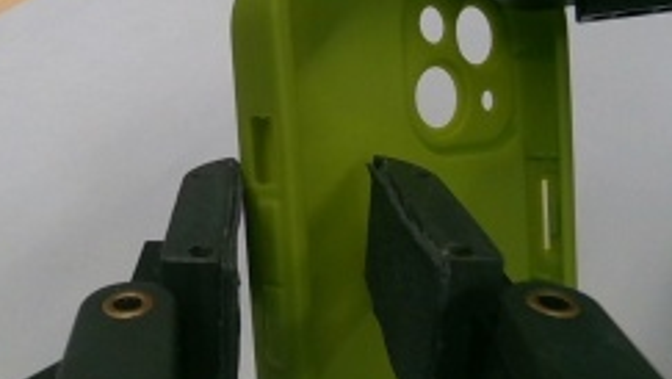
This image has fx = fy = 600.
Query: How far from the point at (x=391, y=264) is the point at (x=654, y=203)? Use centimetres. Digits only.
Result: 29.4
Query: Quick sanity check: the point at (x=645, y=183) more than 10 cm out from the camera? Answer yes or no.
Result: yes
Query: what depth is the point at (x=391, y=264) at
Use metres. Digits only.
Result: 0.084
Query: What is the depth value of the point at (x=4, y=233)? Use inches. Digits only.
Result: 10.6
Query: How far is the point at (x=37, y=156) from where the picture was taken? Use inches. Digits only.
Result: 11.7
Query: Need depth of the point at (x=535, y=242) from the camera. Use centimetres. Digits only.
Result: 14.5
